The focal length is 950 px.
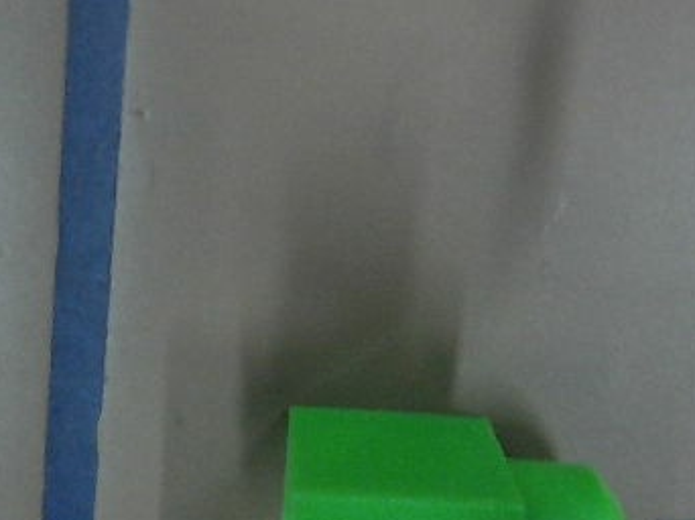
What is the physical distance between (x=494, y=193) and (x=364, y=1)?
0.041 metres

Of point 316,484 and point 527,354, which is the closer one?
point 316,484

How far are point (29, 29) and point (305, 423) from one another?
0.084 metres

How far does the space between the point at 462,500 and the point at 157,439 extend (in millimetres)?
61

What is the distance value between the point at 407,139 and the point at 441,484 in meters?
0.058

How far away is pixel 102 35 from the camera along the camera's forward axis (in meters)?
0.157

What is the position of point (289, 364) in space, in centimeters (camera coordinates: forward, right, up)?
(17.7, -1.1, -1.9)

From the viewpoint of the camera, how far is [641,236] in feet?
0.567

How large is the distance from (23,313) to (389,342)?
0.068m

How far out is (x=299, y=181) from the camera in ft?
0.547

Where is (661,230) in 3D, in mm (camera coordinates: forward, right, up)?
(173, 56, 5)

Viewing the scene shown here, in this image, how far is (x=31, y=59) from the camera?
15.8 centimetres

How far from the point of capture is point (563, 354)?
17.9cm

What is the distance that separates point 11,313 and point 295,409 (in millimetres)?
55

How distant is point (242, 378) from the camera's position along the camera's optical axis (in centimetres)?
17.7

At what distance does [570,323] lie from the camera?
177mm

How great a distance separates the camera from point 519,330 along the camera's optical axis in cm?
17.7

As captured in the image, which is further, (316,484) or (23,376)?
(23,376)

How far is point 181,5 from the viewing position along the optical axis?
15.6cm

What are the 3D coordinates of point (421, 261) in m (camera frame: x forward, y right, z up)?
(0.172, 0.013, 0.000)
